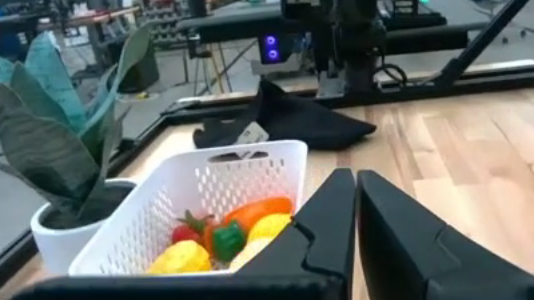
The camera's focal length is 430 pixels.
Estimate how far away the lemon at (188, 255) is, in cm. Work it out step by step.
Real size: about 4.5 cm
Edge pixels: (157, 259), (208, 254)
Size in pixels = sqrt((208 - 157)^2 + (259 - 254)^2) = 51 px
Distance from the camera = focal length * real size / size in pixels = 430 * 4.5 / 51 = 37.9 cm
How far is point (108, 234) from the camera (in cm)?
35.9
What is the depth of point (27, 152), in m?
0.362
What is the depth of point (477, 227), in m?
0.500
